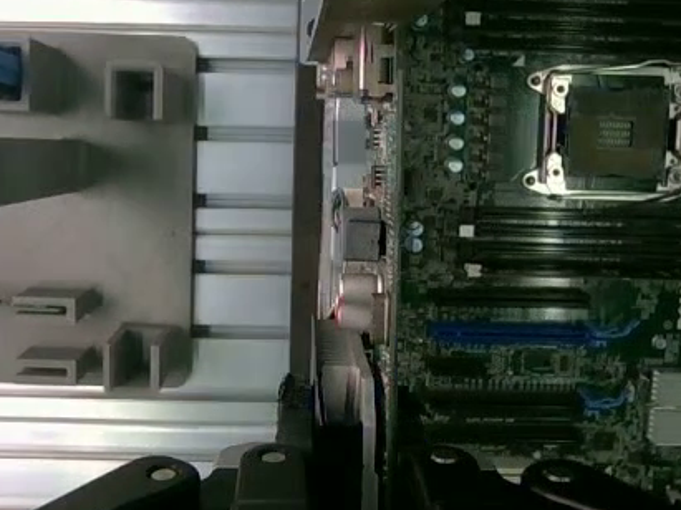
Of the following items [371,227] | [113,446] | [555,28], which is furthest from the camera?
[113,446]

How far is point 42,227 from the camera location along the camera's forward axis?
37.7 cm

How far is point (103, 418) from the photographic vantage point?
404mm

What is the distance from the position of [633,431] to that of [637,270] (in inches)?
3.86

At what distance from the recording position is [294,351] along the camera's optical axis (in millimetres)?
388

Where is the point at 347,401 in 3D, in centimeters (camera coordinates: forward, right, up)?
(13.4, 0.1, -2.9)

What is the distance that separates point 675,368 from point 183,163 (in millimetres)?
311

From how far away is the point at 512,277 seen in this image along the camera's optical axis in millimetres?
379

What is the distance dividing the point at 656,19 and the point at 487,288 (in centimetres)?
17.7

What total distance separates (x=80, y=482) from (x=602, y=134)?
1.230 feet

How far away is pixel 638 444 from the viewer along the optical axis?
402 mm

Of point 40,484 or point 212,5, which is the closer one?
point 212,5

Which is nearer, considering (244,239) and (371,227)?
(371,227)

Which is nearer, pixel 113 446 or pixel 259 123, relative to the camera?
pixel 259 123

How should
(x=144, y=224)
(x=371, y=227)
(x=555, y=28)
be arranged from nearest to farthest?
(x=371, y=227), (x=555, y=28), (x=144, y=224)

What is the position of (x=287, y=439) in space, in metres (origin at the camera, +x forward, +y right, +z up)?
(0.121, -0.010, -0.033)

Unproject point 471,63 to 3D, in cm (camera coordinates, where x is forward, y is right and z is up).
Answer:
(35.8, 7.3, 10.7)

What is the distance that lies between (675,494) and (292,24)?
36.0 cm

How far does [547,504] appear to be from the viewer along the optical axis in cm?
10.0

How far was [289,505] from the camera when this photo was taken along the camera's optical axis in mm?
92

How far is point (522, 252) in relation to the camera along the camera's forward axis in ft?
1.23

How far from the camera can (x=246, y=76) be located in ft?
1.23

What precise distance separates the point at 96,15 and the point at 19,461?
10.90 inches
